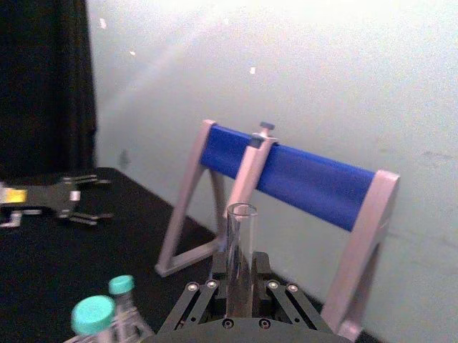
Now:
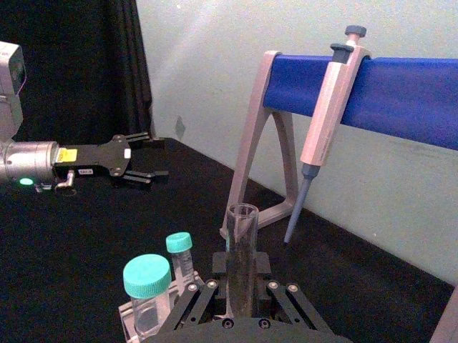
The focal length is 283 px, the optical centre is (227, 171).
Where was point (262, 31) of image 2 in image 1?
[205, 93]
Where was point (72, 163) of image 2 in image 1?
[20, 204]
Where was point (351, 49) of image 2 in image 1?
[263, 139]
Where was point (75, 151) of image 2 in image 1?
[24, 192]
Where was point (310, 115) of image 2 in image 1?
[234, 178]
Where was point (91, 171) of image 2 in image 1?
[37, 212]
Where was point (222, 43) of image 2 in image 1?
[170, 95]
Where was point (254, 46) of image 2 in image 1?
[197, 103]
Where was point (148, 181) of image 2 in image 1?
[93, 223]
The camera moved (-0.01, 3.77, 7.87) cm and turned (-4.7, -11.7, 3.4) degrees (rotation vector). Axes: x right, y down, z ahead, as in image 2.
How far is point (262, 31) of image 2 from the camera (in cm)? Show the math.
In image 1: (205, 93)
Lens distortion: small
Without the rotation = (205, 93) rotated by (4.7, 11.7, -3.4) degrees = (258, 67)
Shift in y = 67 − 31 = 36 px
Pixels from centre = 67 − 171 = -104 px
Depth = (focal length × move down − pixels from centre × move ahead) ÷ shift = (283 × 3.77 − (-104) × 7.87) ÷ 36 = (1066.91 − (-818.48)) ÷ 36 = 1885.39 ÷ 36 = 52.4 cm
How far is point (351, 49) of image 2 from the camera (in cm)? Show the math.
In image 1: (263, 139)
Lens distortion: small
Without the rotation = (263, 139) rotated by (4.7, 11.7, -3.4) degrees = (322, 109)
Shift in y = 109 − 49 = 60 px
Pixels from centre = 109 − 171 = -62 px
Depth = (focal length × move down − pixels from centre × move ahead) ÷ shift = (283 × 3.77 − (-62) × 7.87) ÷ 60 = (1066.91 − (-487.94)) ÷ 60 = 1554.85 ÷ 60 = 25.9 cm
